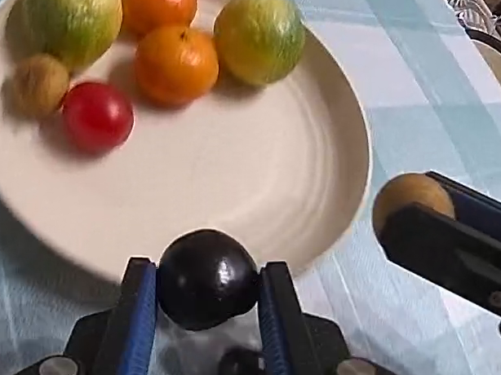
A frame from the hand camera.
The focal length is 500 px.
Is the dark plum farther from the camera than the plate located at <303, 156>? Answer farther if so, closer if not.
Closer

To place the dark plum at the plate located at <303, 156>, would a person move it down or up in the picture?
Up

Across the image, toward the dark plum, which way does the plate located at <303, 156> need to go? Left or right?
Left

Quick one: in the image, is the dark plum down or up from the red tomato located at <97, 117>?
Down

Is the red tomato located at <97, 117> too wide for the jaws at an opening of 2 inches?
No

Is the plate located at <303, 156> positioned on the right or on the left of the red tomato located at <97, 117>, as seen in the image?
Right

